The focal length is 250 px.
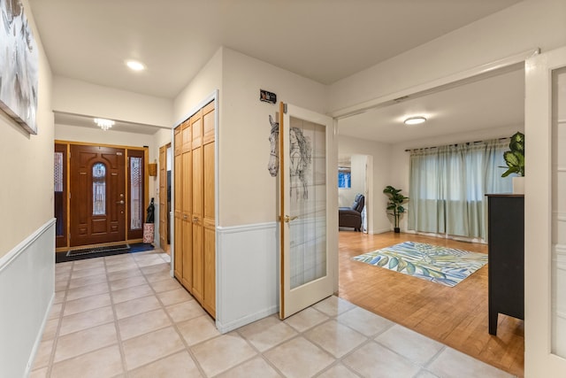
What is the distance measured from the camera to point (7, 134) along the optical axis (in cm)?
133

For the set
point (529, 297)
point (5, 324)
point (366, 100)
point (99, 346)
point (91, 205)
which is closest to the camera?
point (5, 324)

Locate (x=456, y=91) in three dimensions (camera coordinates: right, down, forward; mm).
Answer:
(2266, -1269, 3201)

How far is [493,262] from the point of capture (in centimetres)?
201

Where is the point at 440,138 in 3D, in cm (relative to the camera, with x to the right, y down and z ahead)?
(378, -121, 588)

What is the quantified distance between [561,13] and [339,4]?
131cm

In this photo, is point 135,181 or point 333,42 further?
point 135,181

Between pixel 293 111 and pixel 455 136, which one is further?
pixel 455 136

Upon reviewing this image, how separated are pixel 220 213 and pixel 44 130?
6.21 feet

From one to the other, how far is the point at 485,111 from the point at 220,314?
486 cm

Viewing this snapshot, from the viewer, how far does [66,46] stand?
216 centimetres

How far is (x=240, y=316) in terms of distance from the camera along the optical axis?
86.5 inches

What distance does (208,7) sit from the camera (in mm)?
1677

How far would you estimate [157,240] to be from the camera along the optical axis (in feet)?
17.1

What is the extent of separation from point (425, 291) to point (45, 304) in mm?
3924

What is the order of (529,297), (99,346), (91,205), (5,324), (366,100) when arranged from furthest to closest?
(91,205)
(366,100)
(99,346)
(529,297)
(5,324)

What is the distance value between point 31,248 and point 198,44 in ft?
6.64

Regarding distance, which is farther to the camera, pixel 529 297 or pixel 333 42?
pixel 333 42

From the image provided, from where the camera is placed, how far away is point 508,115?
4234mm

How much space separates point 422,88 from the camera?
80.8 inches

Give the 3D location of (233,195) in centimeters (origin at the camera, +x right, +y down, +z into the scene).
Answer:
(-44, 6, 219)

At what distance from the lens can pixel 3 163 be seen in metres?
1.26

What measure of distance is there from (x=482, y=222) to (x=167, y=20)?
21.3ft
